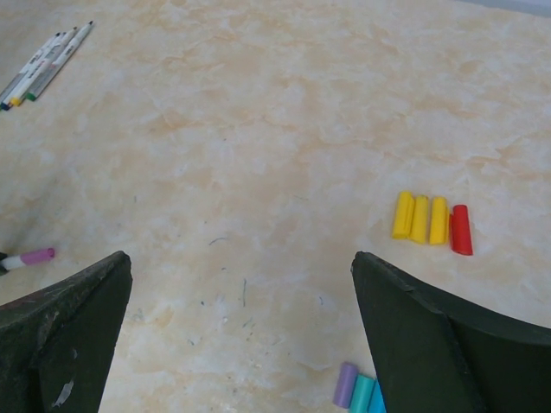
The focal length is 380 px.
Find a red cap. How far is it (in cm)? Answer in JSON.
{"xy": [460, 218], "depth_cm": 30.1}
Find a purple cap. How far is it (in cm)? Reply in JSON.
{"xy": [40, 257], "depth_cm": 37.5}
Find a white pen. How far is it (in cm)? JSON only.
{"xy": [16, 98], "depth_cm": 46.6}
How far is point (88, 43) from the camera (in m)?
0.489
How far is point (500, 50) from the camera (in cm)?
36.1
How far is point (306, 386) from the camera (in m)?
0.289
